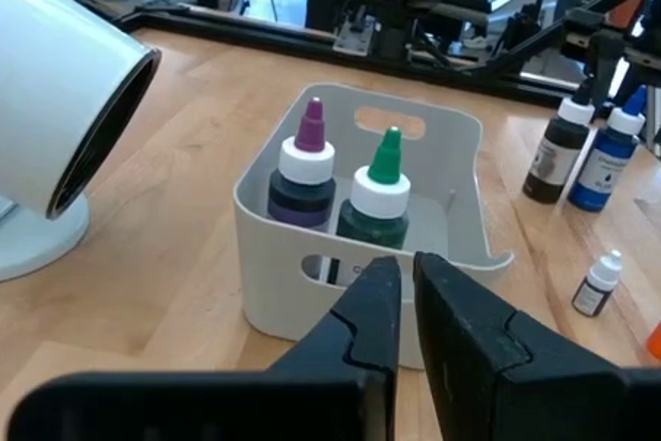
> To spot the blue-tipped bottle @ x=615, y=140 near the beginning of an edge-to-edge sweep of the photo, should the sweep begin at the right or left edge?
right
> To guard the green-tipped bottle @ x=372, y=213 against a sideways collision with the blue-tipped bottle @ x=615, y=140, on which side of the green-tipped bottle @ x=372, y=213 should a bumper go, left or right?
right
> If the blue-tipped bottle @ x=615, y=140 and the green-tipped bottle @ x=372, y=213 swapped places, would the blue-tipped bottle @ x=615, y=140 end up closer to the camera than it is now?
yes
